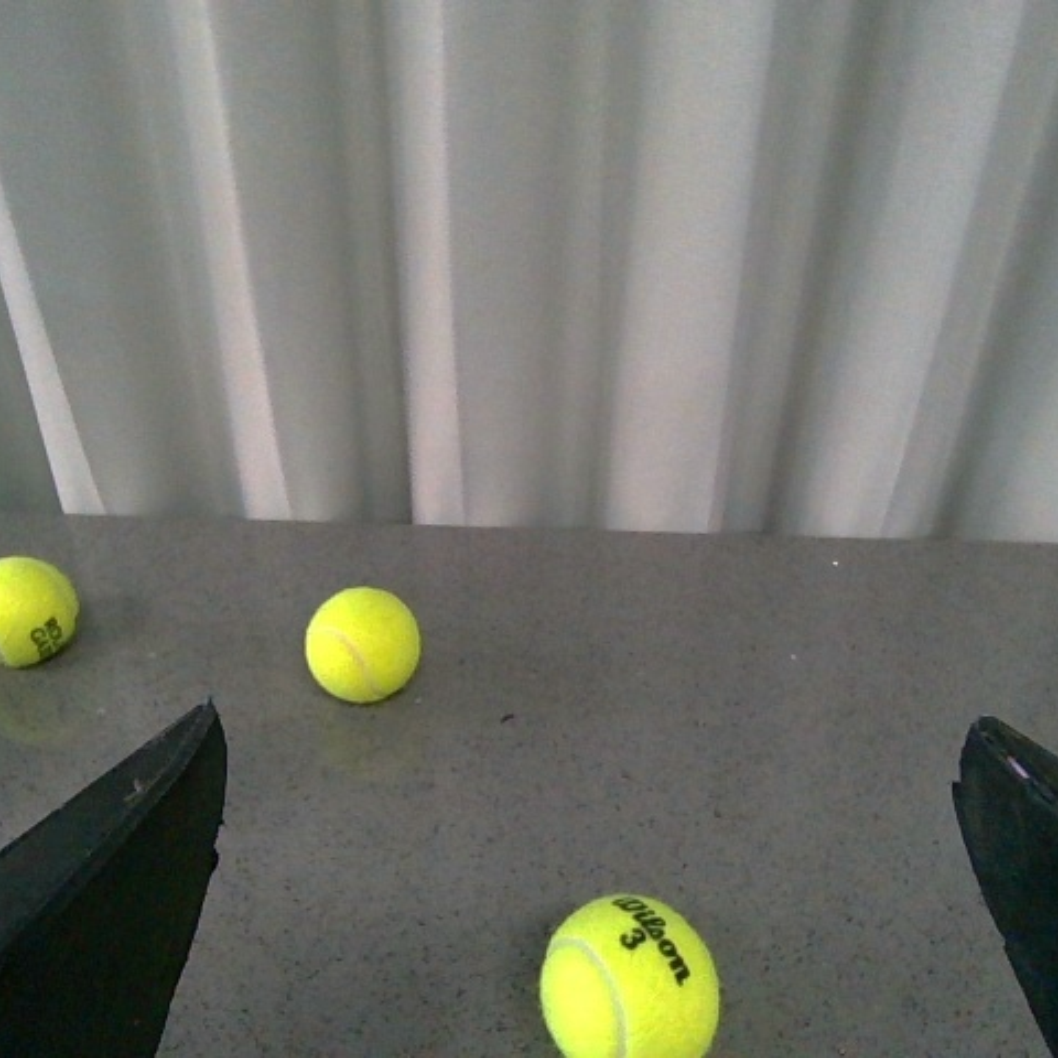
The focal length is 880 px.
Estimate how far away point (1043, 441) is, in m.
0.69
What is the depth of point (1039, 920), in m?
0.09
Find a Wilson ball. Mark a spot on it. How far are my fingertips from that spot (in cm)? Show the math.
Where the fingertips would meet: pixel (574, 736), depth: about 10.0 cm
Wilson ball: pixel (629, 977), depth: about 31.6 cm
Forward = object depth - fingertip depth = 31.6 - 10.0 = 21.6 cm
Right of the fingertips: about 3.7 cm
Down from the fingertips: about 13.6 cm
Distance = sqrt(forward^2 + right^2 + down^2) = sqrt(21.6^2 + 3.7^2 + 13.6^2) = 25.8 cm
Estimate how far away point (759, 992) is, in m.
0.38
